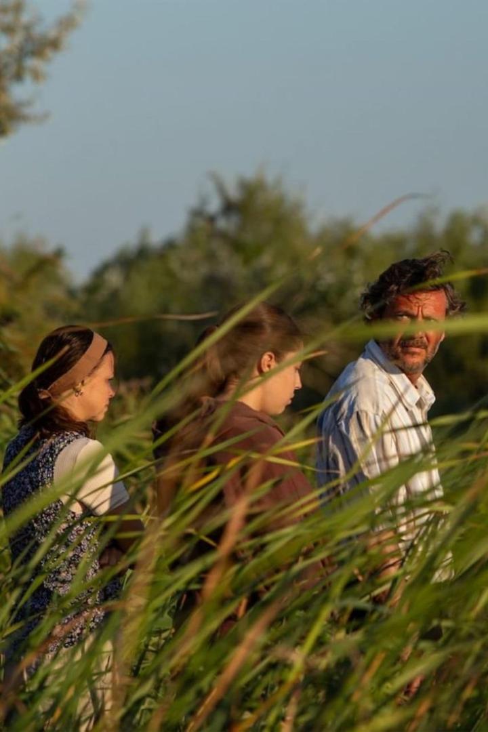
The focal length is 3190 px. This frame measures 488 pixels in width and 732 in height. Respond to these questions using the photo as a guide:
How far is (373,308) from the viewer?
510 cm

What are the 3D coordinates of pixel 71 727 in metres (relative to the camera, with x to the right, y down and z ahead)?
(-0.29, 0.61, 5.41)

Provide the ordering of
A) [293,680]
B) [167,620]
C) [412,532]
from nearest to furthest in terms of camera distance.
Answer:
[293,680]
[412,532]
[167,620]

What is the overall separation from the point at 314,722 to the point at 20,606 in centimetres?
106

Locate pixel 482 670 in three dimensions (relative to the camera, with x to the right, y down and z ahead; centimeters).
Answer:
(40, 51, 535)

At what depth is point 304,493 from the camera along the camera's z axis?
22.0 feet

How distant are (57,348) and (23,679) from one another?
1.55m

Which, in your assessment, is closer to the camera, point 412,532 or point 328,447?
point 412,532

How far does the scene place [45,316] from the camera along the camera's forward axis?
24.5 m

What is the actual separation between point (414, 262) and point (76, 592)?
3.61m

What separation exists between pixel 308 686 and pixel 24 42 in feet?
105

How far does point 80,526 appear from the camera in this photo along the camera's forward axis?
7406 mm

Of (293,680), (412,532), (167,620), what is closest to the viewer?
(293,680)

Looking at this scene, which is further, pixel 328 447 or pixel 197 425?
pixel 328 447

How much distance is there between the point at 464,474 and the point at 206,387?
1.23 metres

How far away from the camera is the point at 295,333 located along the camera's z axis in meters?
7.32

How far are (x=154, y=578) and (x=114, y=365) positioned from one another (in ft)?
7.54

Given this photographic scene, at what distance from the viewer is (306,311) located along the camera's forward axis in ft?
231

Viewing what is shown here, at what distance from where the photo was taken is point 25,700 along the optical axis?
5508 millimetres

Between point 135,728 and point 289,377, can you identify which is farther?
point 289,377

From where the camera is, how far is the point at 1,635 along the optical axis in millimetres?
6195

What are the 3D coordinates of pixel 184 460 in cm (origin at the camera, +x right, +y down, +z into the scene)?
(-11, 17, 579)

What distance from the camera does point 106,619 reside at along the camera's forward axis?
580cm
